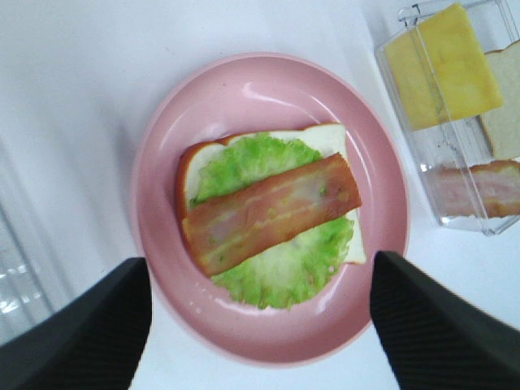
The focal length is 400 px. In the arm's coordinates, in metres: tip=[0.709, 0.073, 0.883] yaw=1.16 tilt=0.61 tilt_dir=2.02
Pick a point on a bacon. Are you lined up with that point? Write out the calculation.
Bacon: at (233, 227)
Spot straight below the gripper: (160, 246)
Error right in the picture ≈ 0.041 m
Error up in the picture ≈ 0.012 m
Picture right, in the arm's axes = (cos(yaw), sin(yaw)) = (cos(1.16), sin(1.16)) = (0.399, 0.917)
Picture up, in the arm's axes = (-sin(yaw), cos(yaw)) = (-0.917, 0.399)
Move = error right · picture right + error up · picture up = 0.041 · (0.399, 0.917) + 0.012 · (-0.917, 0.399) = (0.005, 0.042) m
New position = tip + move = (0.709, 0.073) + (0.005, 0.042) = (0.714, 0.115) m
Length of the move = √(0.005² + 0.042²) = 0.042 m
Lined up (within 0.02 m)? 0.042 ≥ 0.02, so no
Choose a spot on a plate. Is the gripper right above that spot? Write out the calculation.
Plate: at (255, 91)
Spot straight below the gripper: (160, 246)
Error right in the picture ≈ 0.067 m
Error up in the picture ≈ 0.109 m
Picture right, in the arm's axes = (cos(yaw), sin(yaw)) = (cos(1.16), sin(1.16)) = (0.399, 0.917)
Picture up, in the arm's axes = (-sin(yaw), cos(yaw)) = (-0.917, 0.399)
Move = error right · picture right + error up · picture up = 0.067 · (0.399, 0.917) + 0.109 · (-0.917, 0.399) = (-0.073, 0.105) m
New position = tip + move = (0.709, 0.073) + (-0.073, 0.105) = (0.636, 0.178) m
Length of the move = √((-0.073)² + 0.105²) = 0.128 m
Lined up (within 0.02 m)? 0.128 ≥ 0.02, so no
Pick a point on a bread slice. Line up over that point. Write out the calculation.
Bread slice: at (500, 122)
Spot straight below the gripper: (160, 246)
Error right in the picture ≈ 0.325 m
Error up in the picture ≈ 0.113 m
Picture right, in the arm's axes = (cos(yaw), sin(yaw)) = (cos(1.16), sin(1.16)) = (0.399, 0.917)
Picture up, in the arm's axes = (-sin(yaw), cos(yaw)) = (-0.917, 0.399)
Move = error right · picture right + error up · picture up = 0.325 · (0.399, 0.917) + 0.113 · (-0.917, 0.399) = (0.026, 0.343) m
New position = tip + move = (0.709, 0.073) + (0.026, 0.343) = (0.735, 0.416) m
Length of the move = √(0.026² + 0.343²) = 0.344 m
Lined up already (within 0.02 m)? 0.344 ≥ 0.02, so no
